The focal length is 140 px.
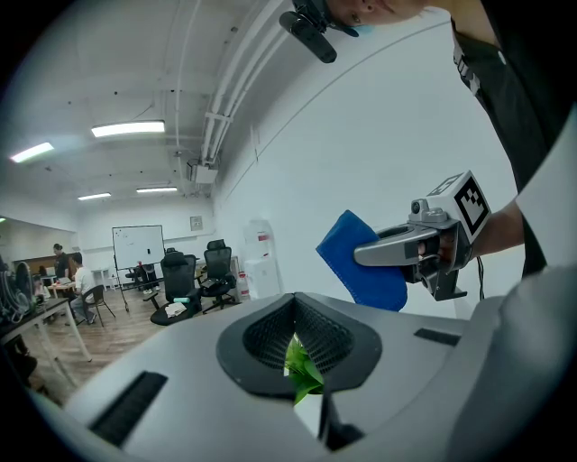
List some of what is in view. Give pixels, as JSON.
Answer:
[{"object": "cloth", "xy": [377, 287]}]

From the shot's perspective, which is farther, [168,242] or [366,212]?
[168,242]

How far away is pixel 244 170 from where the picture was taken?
2102 mm

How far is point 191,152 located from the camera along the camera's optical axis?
8.415 feet

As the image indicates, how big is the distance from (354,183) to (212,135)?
114.52 inches

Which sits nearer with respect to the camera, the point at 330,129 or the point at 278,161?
the point at 330,129

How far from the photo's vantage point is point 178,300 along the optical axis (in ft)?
4.242

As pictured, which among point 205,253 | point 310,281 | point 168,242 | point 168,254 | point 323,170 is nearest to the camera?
point 323,170

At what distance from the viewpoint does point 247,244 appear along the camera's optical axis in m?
1.543

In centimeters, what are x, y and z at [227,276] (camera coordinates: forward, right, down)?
(193.8, -97.5, 74.3)

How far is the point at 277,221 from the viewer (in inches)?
58.78

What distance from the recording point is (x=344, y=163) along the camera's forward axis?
0.818 m

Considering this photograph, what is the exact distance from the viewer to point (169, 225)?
3.912 m

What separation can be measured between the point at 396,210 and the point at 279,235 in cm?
113.0

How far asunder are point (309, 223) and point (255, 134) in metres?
1.592

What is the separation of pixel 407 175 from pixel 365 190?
9.75 inches

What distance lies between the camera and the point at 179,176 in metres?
3.454

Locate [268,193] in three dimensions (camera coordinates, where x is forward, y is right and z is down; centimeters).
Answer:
(158.5, -26.8, -42.0)
